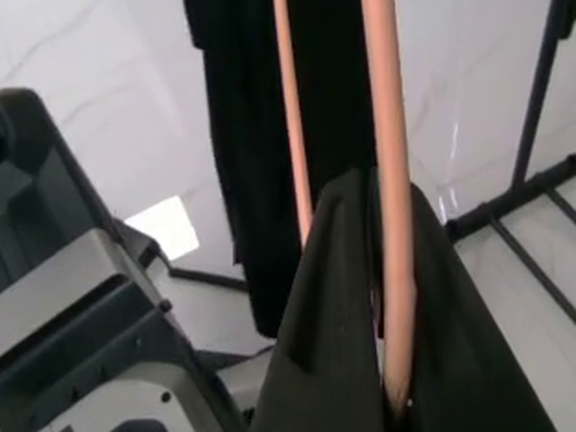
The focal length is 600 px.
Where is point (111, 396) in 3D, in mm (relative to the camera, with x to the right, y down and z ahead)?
(-127, 130, 441)

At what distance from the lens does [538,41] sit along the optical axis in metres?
1.511

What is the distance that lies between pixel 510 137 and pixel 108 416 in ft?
3.889

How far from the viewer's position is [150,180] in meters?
1.460

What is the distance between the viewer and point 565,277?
117.5cm

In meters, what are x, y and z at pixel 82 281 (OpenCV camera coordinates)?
(-0.159, 0.051, 0.475)

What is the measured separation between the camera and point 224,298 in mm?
1268

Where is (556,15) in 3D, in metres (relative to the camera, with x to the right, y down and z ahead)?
(0.395, -0.295, 0.853)

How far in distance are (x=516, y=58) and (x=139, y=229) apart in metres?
1.024

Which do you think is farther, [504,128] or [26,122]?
[504,128]

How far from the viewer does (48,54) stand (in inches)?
69.85

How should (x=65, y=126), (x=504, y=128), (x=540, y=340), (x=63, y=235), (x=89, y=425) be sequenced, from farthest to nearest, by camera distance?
(x=65, y=126) → (x=504, y=128) → (x=540, y=340) → (x=63, y=235) → (x=89, y=425)

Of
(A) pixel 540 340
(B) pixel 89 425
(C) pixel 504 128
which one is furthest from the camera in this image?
(C) pixel 504 128

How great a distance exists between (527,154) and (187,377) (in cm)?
89.5

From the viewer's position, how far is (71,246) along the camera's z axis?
0.495 m

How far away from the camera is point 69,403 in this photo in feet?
1.495

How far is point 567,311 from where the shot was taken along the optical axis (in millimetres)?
1127

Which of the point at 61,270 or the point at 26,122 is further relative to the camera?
the point at 26,122

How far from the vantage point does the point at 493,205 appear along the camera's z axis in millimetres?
1247

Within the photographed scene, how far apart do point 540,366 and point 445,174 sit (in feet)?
1.531

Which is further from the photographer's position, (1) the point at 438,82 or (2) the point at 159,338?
(1) the point at 438,82

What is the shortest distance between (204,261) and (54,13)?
1057 mm

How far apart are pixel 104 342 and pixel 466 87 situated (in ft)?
4.038
